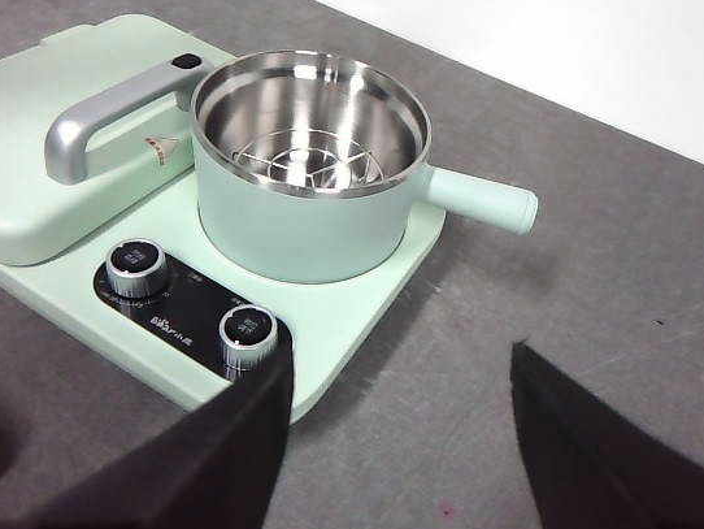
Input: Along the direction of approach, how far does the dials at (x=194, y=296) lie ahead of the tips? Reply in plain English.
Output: Projected onto the approach axis, the distance from the fingertips to the dials at (x=194, y=296) comes to 8.7 in.
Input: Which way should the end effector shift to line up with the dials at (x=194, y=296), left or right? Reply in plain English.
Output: The dials at (x=194, y=296) is positioned to the gripper's left.
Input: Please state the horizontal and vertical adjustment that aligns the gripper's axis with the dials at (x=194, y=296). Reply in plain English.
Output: The in-plane displacement from the gripper axis to the dials at (x=194, y=296) amounts to 5.1 in left and 4.0 in down.
